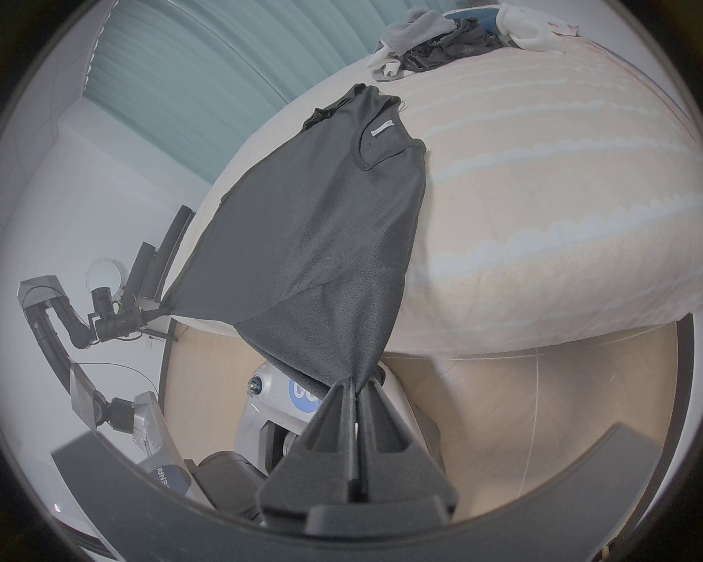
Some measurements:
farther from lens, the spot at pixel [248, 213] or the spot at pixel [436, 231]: the spot at pixel [248, 213]
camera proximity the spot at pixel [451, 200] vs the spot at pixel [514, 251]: the spot at pixel [514, 251]
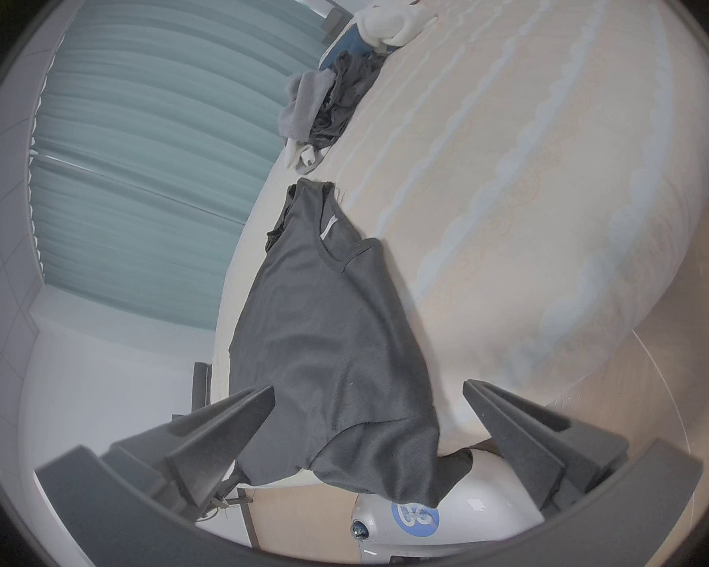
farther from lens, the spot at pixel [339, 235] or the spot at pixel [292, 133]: the spot at pixel [292, 133]
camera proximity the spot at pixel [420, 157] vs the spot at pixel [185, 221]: the spot at pixel [420, 157]
